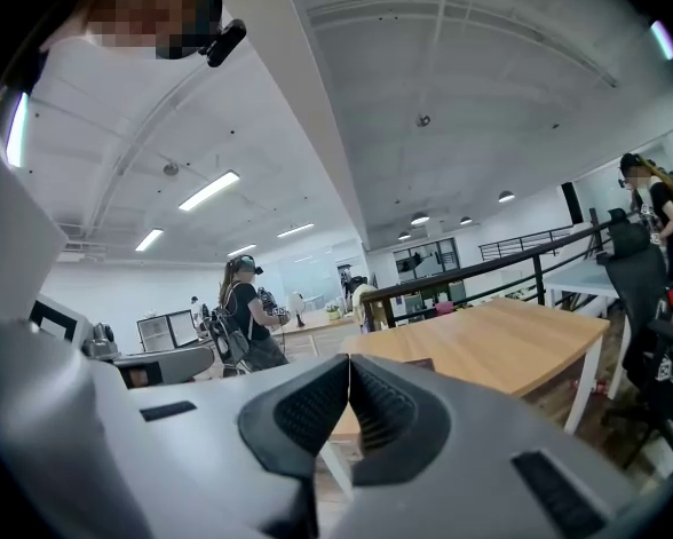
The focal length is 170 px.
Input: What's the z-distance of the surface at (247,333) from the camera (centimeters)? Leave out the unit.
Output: 116
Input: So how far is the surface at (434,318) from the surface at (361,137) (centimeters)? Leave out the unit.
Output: 318
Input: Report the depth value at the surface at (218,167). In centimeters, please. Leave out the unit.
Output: 260
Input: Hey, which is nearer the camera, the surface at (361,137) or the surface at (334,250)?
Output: surface at (361,137)
